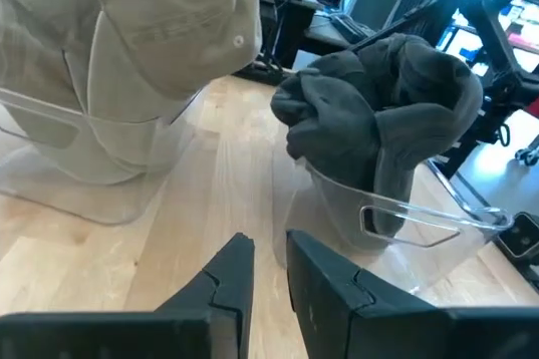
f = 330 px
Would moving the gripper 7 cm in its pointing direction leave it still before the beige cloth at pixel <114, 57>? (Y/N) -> Y
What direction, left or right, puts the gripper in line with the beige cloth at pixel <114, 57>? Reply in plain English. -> In this image, the beige cloth at pixel <114, 57> sits on the gripper's left.
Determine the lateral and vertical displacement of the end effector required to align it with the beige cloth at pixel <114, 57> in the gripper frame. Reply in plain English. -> The in-plane displacement from the gripper axis to the beige cloth at pixel <114, 57> amounts to 10.3 cm to the left and 6.0 cm up.
